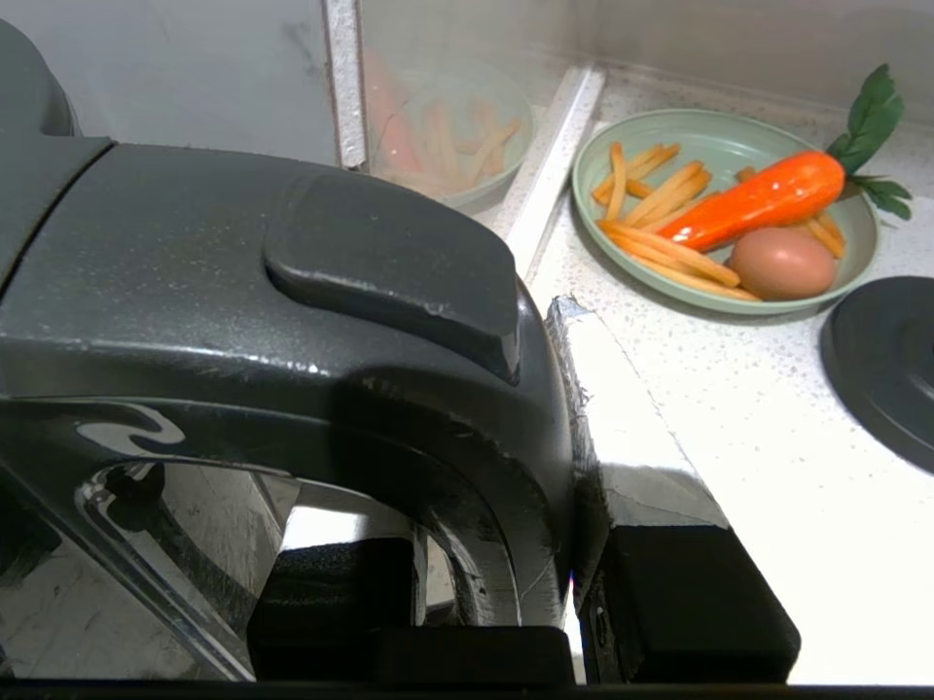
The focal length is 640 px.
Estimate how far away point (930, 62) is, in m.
0.413
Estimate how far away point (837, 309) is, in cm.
37.6
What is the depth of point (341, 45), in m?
0.120
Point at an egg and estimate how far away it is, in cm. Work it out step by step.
Pixel: (782, 262)
Opposite edges: (781, 227), (784, 300)
Size in the image = √((784 − 781)² + (300 − 227)²) = 73 px
Actual size ≈ 4.4 cm
Depth = focal length × actual size ÷ size in the image = 640 × 4.4 ÷ 73 = 38.6 cm
